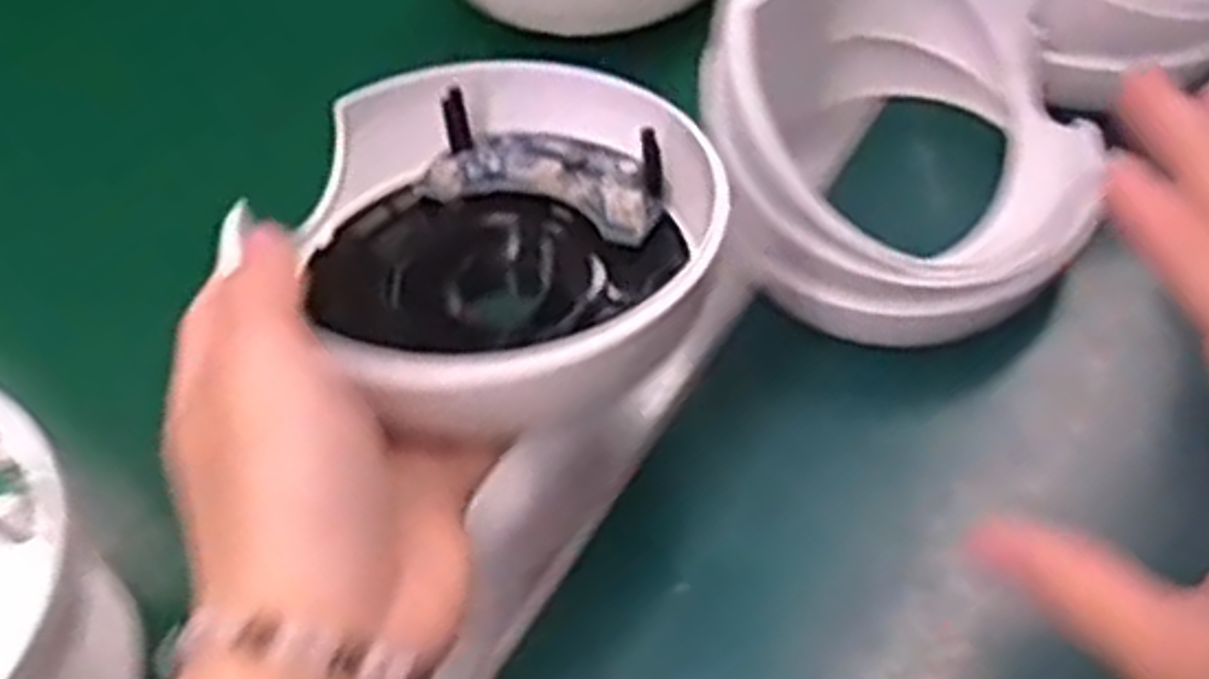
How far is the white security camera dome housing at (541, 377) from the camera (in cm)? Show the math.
Edges: (298, 234), (726, 234)
Actual span ≈ 11.1 cm
Span in pixels = 726 − 298 = 428 px
Focal length ≈ 1330 px
Depth = focal length × actual span / span in pixels = 1330 × 11.1 / 428 = 34.5 cm
